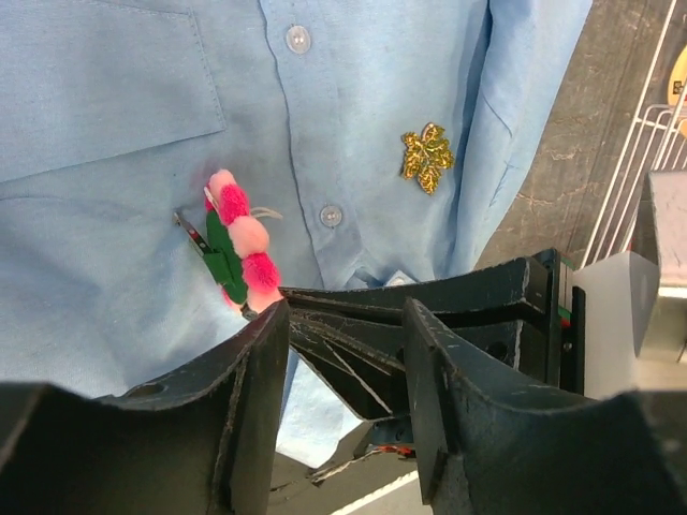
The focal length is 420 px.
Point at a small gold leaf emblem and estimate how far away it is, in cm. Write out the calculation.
Location: (426, 158)
Endpoints: (407, 179), (443, 128)
Size in the image = √((443 - 407)² + (179 - 128)²) = 62 px
Physical size ≈ 4.1 cm
Distance from the camera = focal length · physical size / size in the image = 420 · 4.1 / 62 = 27.8 cm
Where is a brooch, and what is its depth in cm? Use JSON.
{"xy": [239, 249], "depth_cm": 17.7}
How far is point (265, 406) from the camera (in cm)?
10.6
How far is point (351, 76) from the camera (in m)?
0.215
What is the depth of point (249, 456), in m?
0.089
